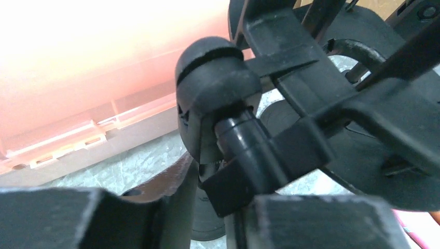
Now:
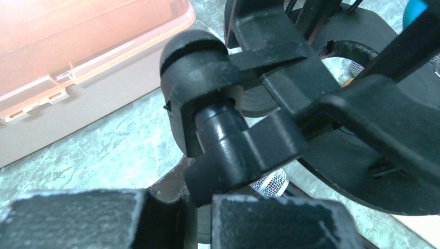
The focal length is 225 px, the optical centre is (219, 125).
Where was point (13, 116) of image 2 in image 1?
[41, 161]
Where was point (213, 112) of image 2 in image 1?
moved
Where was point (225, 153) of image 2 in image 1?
moved
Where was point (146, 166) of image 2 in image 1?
hidden
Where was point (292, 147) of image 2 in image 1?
moved
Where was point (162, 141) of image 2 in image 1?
hidden
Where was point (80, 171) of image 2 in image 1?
hidden
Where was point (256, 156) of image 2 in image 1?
moved
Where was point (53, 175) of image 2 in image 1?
hidden
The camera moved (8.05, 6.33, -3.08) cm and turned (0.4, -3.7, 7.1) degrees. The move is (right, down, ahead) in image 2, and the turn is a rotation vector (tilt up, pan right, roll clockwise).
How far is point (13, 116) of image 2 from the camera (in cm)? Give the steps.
Same point in image 1: (41, 161)
Lens distortion: small
Without the rotation = (41, 161) rotated by (-0.4, 3.7, -7.1) degrees = (69, 181)
Shift in y = 181 - 116 = 65 px
Pixels from centre = 181 - 125 = 56 px
Depth = (focal length × move down - pixels from centre × move ahead) / shift = (225 × 6.33 - 56 × (-3.08)) / 65 = (1424.25 - (-172.48)) / 65 = 1596.73 / 65 = 24.6 cm
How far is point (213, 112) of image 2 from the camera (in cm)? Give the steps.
Same point in image 1: it moved, so can't triangulate
Depth ≈ 9.2 cm
